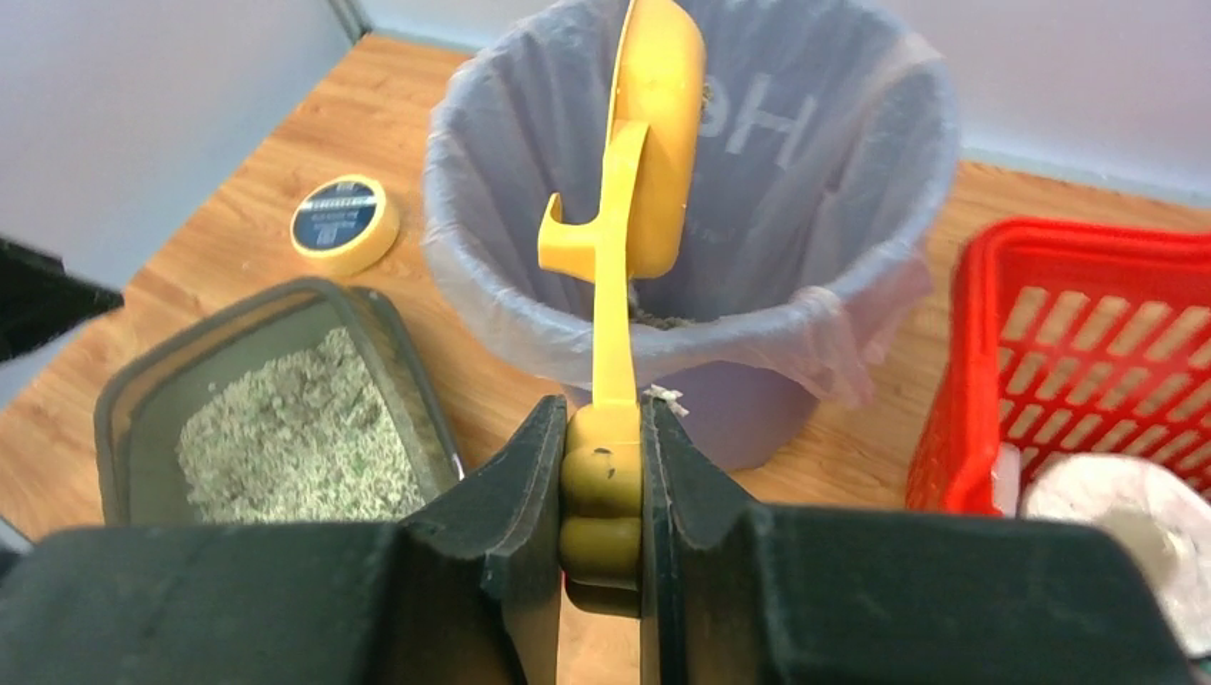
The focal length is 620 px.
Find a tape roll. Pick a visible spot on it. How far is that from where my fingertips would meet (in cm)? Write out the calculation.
Where the fingertips would meet: pixel (596, 411), depth ≈ 14.9 cm
Tape roll: pixel (346, 214), depth ≈ 63.4 cm
Ahead = object depth - fingertip depth = 63.4 - 14.9 = 48.5 cm
Right of the fingertips ≈ -26.2 cm
Down from the fingertips ≈ -14.7 cm
Straight-line distance = √(ahead² + right² + down²) = √(48.5² + (-26.2)² + (-14.7)²) = 57.1 cm
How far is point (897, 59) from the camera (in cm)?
28.9
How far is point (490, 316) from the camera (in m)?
0.262
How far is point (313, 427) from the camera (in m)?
0.550
